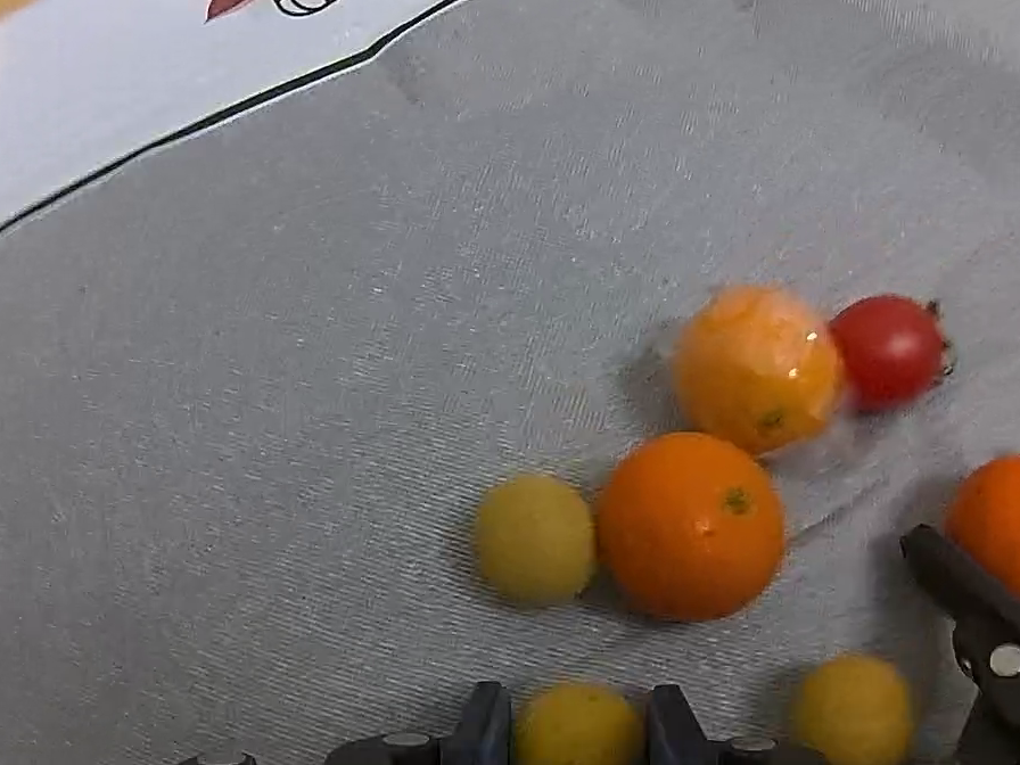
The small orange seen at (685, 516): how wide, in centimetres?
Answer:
3.5
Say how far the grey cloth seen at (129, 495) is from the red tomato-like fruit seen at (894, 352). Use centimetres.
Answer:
17.7
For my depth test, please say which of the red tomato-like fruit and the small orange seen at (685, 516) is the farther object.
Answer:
red tomato-like fruit
